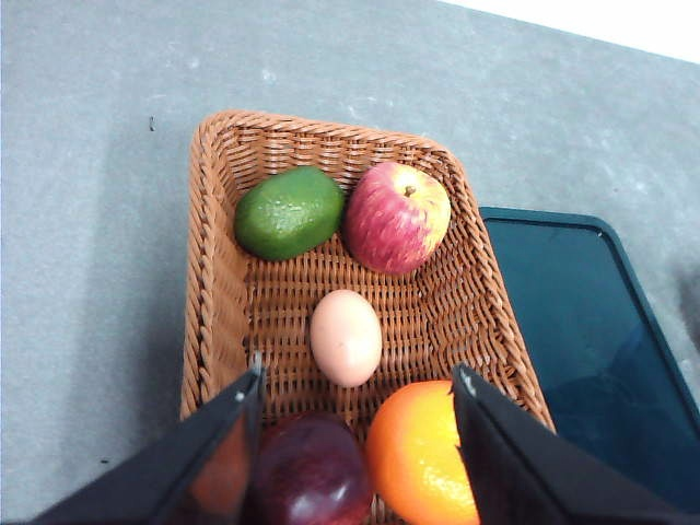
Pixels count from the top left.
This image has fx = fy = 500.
**Question:** The point at x=365, y=480 closer than 0.37m to the lens?
(1) No
(2) Yes
**Answer:** (2)

**Question:** Which is nearer in depth, the point at x=144, y=150 or the point at x=135, y=276?
(1) the point at x=144, y=150
(2) the point at x=135, y=276
**Answer:** (2)

**Question:** Tell me which of the point at x=574, y=129 and the point at x=86, y=266 sits nearer to the lens.
(1) the point at x=86, y=266
(2) the point at x=574, y=129
**Answer:** (1)

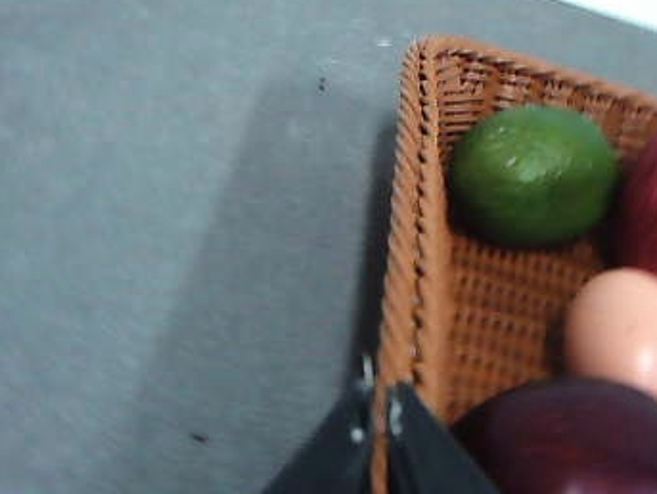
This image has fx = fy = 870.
**Question:** The point at x=431, y=261 closer than 0.2m to the lens?
(1) Yes
(2) No
**Answer:** (2)

**Question:** Which is nearer in depth, the point at x=27, y=380 or the point at x=263, y=60?
(1) the point at x=263, y=60
(2) the point at x=27, y=380
**Answer:** (2)

**Question:** Tell me which of the point at x=410, y=293 and the point at x=37, y=198 sits nearer to the lens.
(1) the point at x=410, y=293
(2) the point at x=37, y=198
**Answer:** (1)

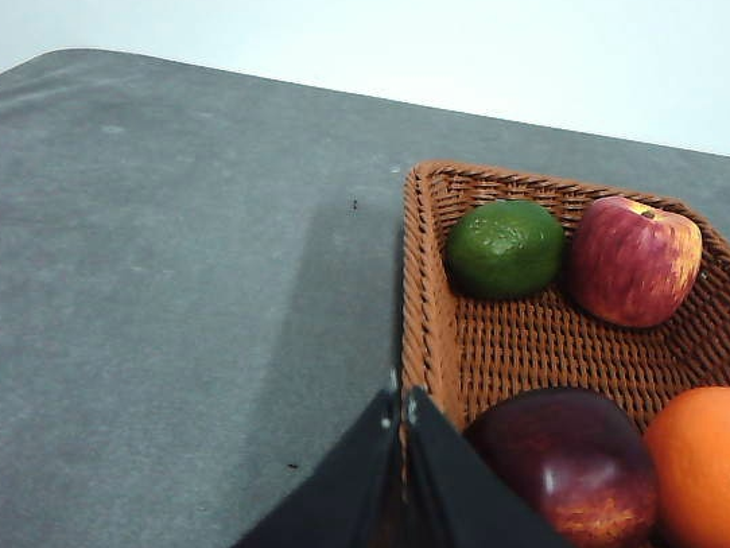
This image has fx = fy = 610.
**Question:** The point at x=659, y=388 closer than 0.53m to the lens?
(1) No
(2) Yes
**Answer:** (2)

**Question:** Which is nearer in depth, the point at x=35, y=181 or the point at x=129, y=480?
(1) the point at x=35, y=181
(2) the point at x=129, y=480
**Answer:** (2)

**Question:** Tell me which of the point at x=35, y=384 and the point at x=187, y=61 sits nearer to the lens.
(1) the point at x=35, y=384
(2) the point at x=187, y=61
**Answer:** (1)

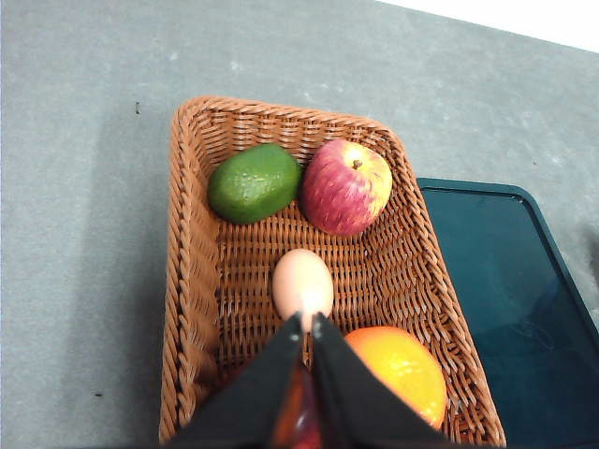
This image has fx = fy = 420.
**Question:** The point at x=561, y=148 closer than 0.8m to the lens?
(1) Yes
(2) No
**Answer:** (1)

**Question:** Which is nearer in depth, the point at x=268, y=27 or the point at x=532, y=319?
(1) the point at x=268, y=27
(2) the point at x=532, y=319
**Answer:** (2)

**Question:** Tell me which of the point at x=249, y=134 and the point at x=221, y=198 sits nearer to the lens.
(1) the point at x=249, y=134
(2) the point at x=221, y=198
**Answer:** (2)

